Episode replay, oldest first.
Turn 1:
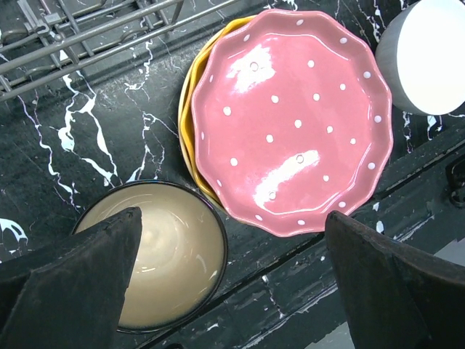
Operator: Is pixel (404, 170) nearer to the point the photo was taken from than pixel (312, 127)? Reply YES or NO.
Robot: NO.
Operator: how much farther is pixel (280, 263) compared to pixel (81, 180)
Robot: 81 mm.
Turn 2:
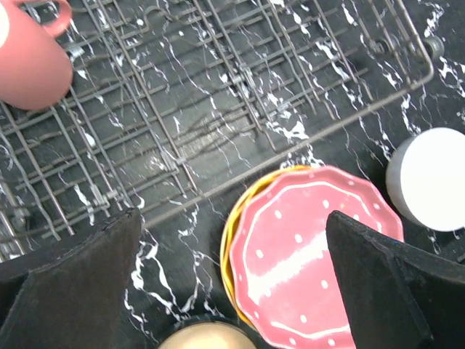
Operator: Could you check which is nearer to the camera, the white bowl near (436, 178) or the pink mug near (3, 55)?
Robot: The pink mug.
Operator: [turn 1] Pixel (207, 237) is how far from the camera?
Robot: 269 mm.
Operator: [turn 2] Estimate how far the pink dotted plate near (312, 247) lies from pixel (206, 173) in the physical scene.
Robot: 146 mm.
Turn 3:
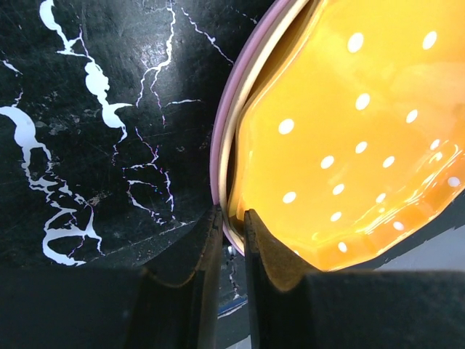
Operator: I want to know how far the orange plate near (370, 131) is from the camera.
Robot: 166 mm.
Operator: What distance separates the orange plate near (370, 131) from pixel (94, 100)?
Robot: 136 mm.
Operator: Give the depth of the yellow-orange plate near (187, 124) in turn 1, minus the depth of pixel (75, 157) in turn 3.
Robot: 116 mm.
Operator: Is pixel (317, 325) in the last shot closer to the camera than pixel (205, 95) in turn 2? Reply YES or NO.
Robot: YES.
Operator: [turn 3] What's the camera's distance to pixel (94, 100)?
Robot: 129 mm.
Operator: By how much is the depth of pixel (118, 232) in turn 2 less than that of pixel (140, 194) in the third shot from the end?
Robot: 118 mm.
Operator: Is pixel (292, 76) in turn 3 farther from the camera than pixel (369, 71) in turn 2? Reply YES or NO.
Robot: NO.
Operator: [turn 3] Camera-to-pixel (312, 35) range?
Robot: 121 mm.
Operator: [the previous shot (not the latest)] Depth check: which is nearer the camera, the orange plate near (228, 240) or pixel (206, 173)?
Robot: The orange plate near (228, 240).
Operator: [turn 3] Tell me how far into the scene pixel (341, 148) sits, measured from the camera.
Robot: 164 mm.
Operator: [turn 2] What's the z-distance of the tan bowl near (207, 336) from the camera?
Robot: 300 mm.
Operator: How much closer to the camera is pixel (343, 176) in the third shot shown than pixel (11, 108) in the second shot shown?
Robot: 164 mm.
